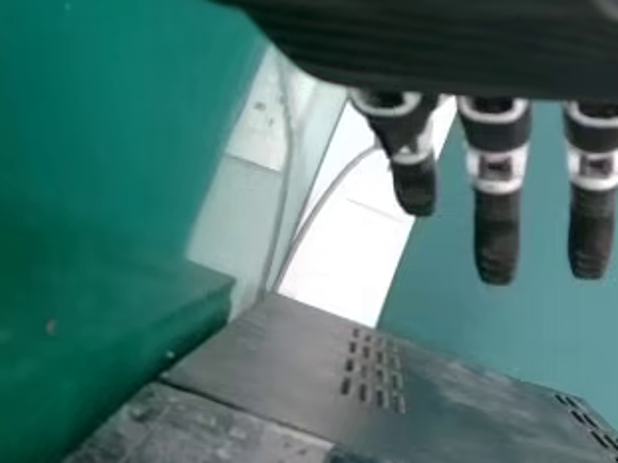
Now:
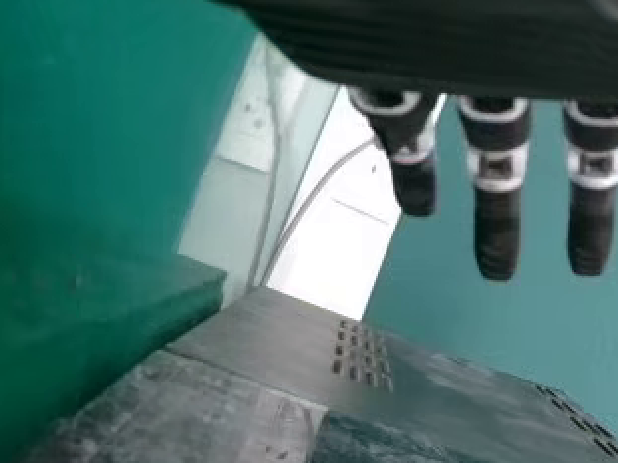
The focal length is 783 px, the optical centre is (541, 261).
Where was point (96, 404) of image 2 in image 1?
[74, 458]
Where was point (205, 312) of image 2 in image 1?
[212, 326]
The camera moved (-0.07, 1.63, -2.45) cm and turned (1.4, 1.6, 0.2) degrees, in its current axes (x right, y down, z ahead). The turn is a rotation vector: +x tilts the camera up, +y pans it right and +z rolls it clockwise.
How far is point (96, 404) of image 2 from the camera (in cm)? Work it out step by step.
In image 1: (74, 458)
Lens distortion: too large to triangulate
Estimated depth: about 20.7 cm
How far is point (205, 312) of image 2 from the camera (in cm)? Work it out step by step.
In image 1: (212, 326)
Lens distortion: too large to triangulate
Estimated depth: about 42.2 cm
